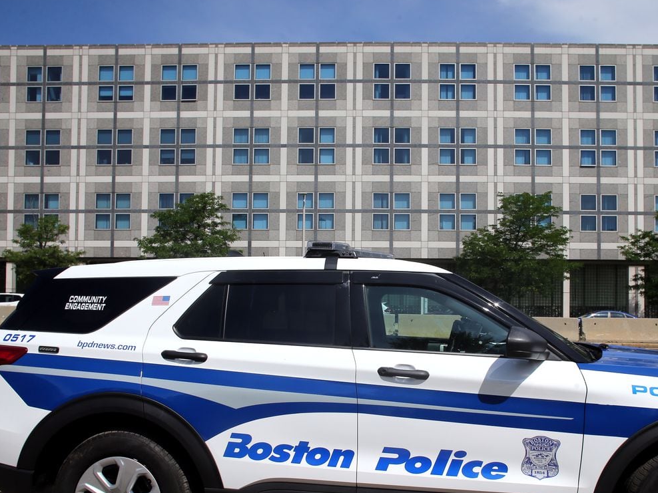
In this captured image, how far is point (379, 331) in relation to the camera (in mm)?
3432

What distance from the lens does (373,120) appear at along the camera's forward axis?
40301 mm

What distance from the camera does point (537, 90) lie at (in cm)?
3944

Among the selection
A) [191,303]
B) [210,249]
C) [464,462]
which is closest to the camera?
[464,462]

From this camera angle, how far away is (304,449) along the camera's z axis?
10.7ft

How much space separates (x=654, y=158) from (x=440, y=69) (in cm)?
1601

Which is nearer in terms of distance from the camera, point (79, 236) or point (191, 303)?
point (191, 303)

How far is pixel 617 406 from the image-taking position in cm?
302

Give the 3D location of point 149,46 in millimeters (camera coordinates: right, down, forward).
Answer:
(-12526, -14060, 42515)

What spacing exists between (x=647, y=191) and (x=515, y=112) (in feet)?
34.9

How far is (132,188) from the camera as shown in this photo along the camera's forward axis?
1658 inches

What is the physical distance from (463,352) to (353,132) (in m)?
38.0

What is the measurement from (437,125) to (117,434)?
38.6 meters

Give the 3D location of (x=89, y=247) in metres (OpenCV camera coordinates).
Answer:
(-16.54, 0.10, 42.34)

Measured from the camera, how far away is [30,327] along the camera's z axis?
3841 mm

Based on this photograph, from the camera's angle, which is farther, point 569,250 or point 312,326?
point 569,250

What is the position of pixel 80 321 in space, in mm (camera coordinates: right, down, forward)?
(-1528, 466, 3766)

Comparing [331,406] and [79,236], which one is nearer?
[331,406]

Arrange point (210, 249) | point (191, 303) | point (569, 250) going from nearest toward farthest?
point (191, 303), point (210, 249), point (569, 250)

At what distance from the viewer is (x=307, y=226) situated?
40462mm

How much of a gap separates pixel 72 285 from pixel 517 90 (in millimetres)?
40044

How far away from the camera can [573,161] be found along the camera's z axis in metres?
39.0

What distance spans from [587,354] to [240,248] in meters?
38.7
